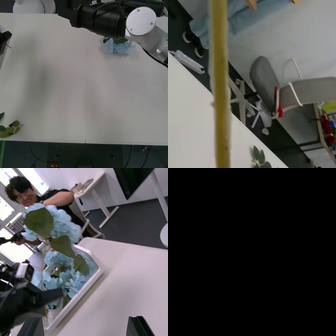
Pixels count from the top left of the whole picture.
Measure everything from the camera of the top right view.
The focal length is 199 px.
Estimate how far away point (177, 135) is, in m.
0.378
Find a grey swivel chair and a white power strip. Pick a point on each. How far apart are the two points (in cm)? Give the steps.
Grey swivel chair: at (304, 89), depth ≈ 178.0 cm
White power strip: at (188, 61), depth ≈ 164.4 cm
Difference in the image plane ≈ 104.2 cm
Depth difference = 178.0 − 164.4 = 13.6 cm
Distance = √(difference in the image plane² + depth difference²) = √(104.2² + 13.6²) = 105.1 cm
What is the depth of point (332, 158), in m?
2.079
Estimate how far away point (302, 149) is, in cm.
368.6
